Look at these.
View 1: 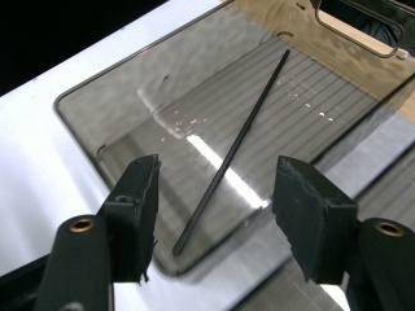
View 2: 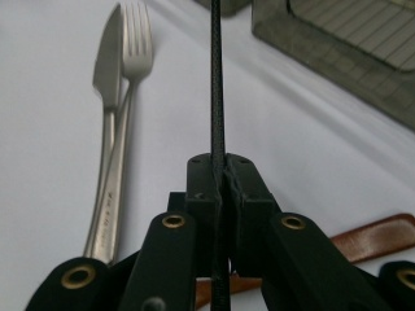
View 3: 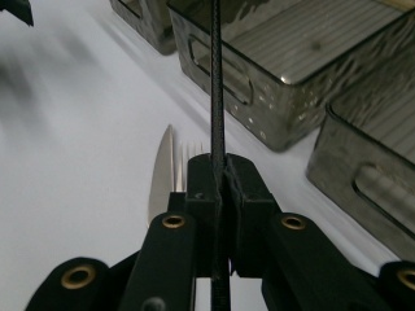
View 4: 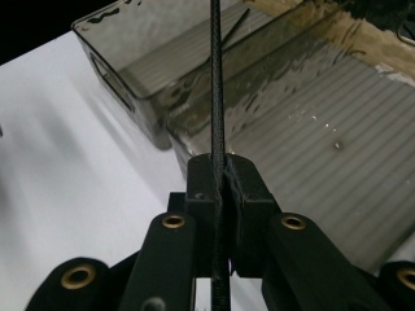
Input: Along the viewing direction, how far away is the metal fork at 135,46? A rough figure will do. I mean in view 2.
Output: ~0.23 m
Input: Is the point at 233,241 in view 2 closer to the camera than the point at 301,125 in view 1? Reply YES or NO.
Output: YES
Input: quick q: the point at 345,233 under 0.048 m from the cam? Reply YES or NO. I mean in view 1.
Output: NO
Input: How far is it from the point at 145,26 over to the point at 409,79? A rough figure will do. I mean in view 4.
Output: ~0.30 m
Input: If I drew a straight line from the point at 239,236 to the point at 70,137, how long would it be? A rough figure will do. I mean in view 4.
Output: ~0.29 m
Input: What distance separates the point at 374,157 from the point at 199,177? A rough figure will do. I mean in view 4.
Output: ~0.23 m
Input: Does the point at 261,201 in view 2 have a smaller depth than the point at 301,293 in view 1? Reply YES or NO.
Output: YES
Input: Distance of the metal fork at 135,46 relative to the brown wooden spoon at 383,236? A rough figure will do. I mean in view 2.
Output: ~0.21 m
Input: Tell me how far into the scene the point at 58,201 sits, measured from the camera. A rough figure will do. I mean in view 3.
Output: ~0.23 m
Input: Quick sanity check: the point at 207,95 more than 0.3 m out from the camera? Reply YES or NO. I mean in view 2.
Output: NO
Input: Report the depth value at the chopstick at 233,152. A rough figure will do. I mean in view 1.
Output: ~0.26 m
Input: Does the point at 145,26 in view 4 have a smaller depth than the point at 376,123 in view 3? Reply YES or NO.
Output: NO
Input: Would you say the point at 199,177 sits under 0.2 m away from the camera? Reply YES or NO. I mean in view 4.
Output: YES
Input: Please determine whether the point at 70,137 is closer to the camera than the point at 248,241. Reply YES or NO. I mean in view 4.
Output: NO
